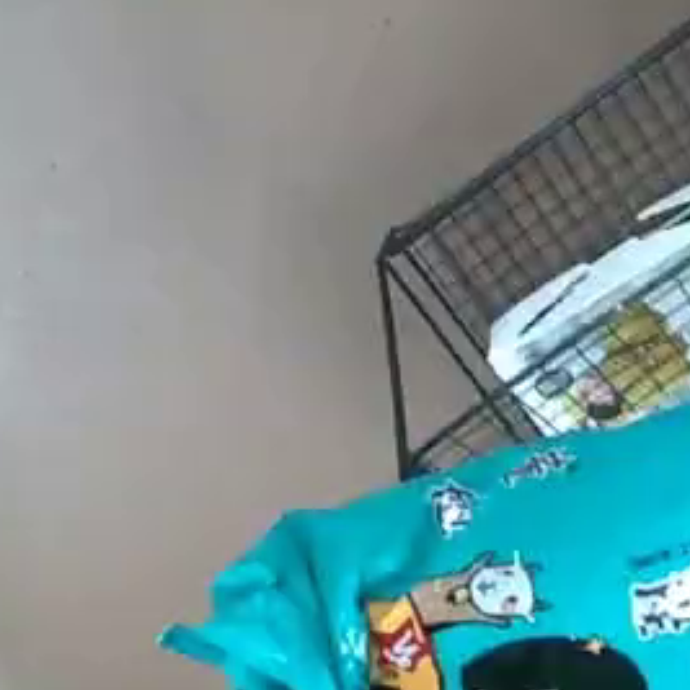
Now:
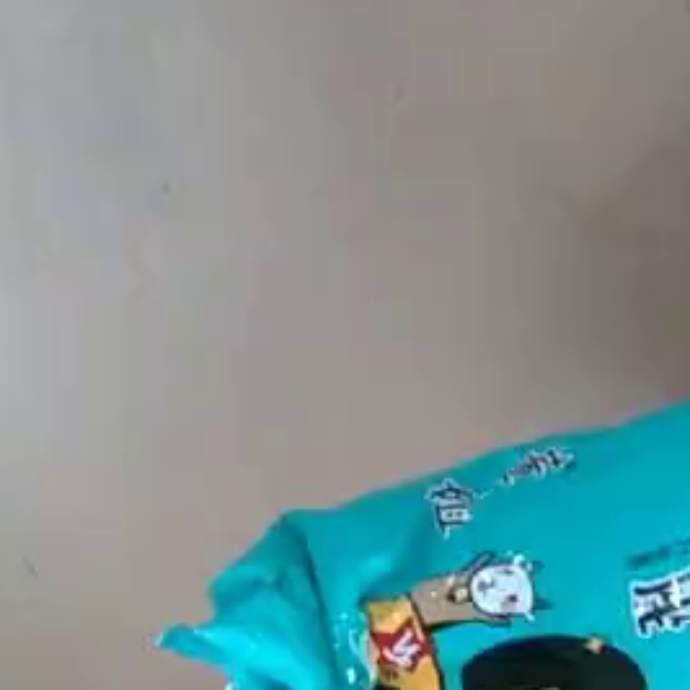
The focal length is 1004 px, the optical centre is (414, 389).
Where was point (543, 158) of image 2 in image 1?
[290, 166]
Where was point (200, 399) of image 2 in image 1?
[64, 316]
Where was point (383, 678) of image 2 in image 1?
moved
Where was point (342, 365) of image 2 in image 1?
[160, 299]
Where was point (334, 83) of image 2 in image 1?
[160, 108]
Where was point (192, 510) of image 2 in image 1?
[54, 400]
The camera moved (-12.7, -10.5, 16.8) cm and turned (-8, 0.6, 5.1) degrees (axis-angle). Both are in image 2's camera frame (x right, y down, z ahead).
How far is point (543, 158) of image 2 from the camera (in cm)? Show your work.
Same point in image 1: (290, 166)
Lens distortion: small
Corrected for the turn = (290, 166) rotated by (8, -0.6, -5.1) degrees = (247, 26)
Parallax in x = 247 - 543 = -296 px
Pixels from centre = 247 - 414 = -167 px
Depth = (focal length × move right - pixels from centre × move ahead) / parallax = (1004 × (-12.7) - (-167) × 16.8) / (-296) = (-12750.8 - (-2805.6)) / (-296) = -9945.2 / (-296) = 33.6 cm
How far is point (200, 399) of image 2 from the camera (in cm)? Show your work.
Same point in image 1: (64, 316)
Lens distortion: small
Corrected for the turn = (64, 316) rotated by (8, -0.6, -5.1) degrees = (34, 205)
Parallax in y = 205 - 399 = -194 px
Pixels from centre = 205 - 389 = -184 px
Depth = (focal length × move down - pixels from centre × move ahead) / parallax = (1004 × (-10.5) - (-184) × 16.8) / (-194) = (-10542 - (-3091.2)) / (-194) = -7450.8 / (-194) = 38.4 cm
